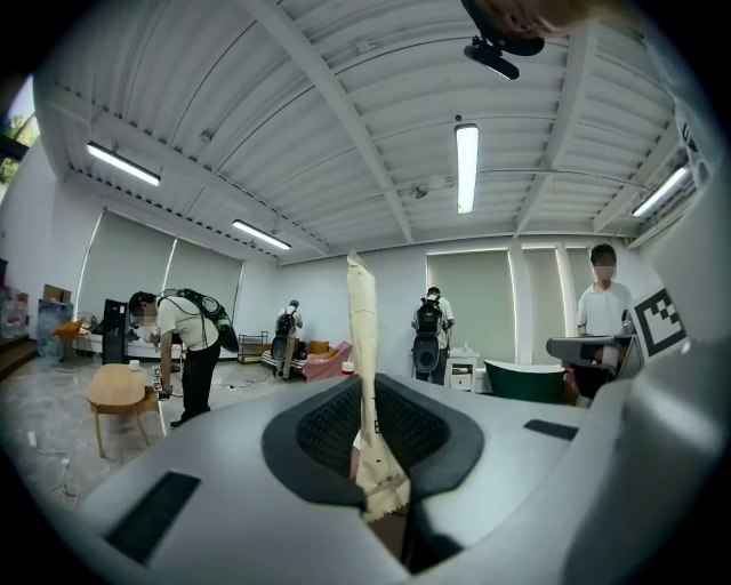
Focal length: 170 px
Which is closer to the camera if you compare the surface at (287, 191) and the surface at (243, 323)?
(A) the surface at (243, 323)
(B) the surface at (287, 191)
(B) the surface at (287, 191)
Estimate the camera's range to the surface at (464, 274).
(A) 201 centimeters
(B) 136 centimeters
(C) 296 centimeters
(C) 296 centimeters
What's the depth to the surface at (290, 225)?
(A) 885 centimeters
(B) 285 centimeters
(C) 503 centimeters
(B) 285 centimeters
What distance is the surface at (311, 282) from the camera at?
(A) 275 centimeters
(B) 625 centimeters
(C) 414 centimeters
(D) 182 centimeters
(C) 414 centimeters
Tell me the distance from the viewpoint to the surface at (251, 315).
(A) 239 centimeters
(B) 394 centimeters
(B) 394 centimeters
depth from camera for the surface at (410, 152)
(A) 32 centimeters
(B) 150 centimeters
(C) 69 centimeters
(B) 150 centimeters
